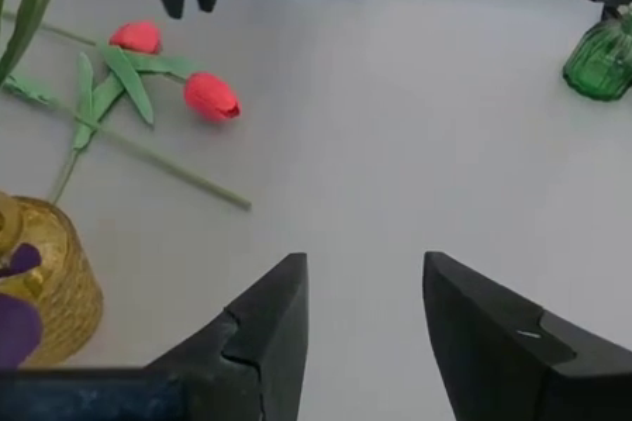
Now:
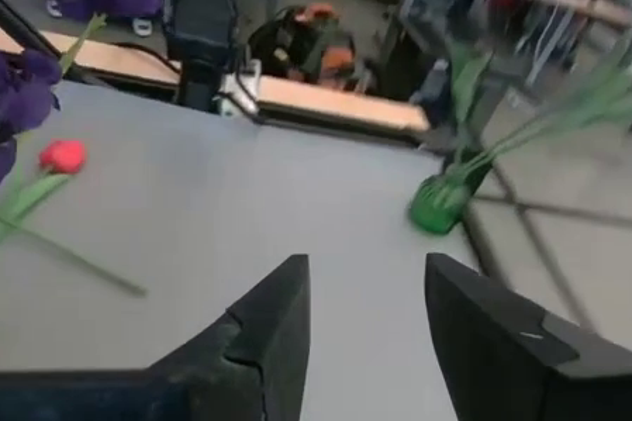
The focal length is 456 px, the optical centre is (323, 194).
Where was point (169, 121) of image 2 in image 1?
out of view
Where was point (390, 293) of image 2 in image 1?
[556, 180]
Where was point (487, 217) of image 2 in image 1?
hidden
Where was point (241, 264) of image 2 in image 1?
[364, 154]
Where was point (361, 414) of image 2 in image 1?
hidden
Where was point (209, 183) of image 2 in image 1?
[311, 60]
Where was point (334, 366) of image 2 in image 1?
[497, 275]
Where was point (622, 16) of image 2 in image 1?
out of view
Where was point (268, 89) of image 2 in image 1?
out of view
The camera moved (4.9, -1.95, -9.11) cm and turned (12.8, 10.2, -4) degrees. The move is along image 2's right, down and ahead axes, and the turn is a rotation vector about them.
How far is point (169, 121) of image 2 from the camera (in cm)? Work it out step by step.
In image 1: out of view, so can't triangulate
Estimated depth ≈ 57.6 cm
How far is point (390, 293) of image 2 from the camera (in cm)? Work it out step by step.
In image 1: (556, 180)
Lens distortion: small
Corrected for the turn = (556, 180) rotated by (-12.8, -10.2, 4) degrees = (462, 293)
Shift in x = 462 − 390 = 72 px
Pixels from centre = 462 − 323 = 139 px
Depth = (focal length × move right − pixels from centre × move ahead) / shift = (456 × 4.9 − 139 × (-9.11)) / 72 = (2234.4 − (-1266.29)) / 72 = 3500.69 / 72 = 48.6 cm
